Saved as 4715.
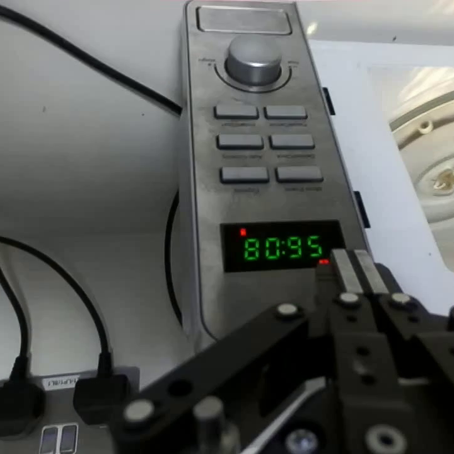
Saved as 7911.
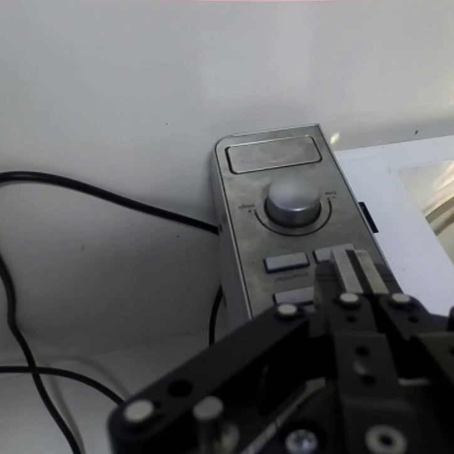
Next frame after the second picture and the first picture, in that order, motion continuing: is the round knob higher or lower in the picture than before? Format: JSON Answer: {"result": "higher"}
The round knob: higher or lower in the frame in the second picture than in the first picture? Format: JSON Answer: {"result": "lower"}
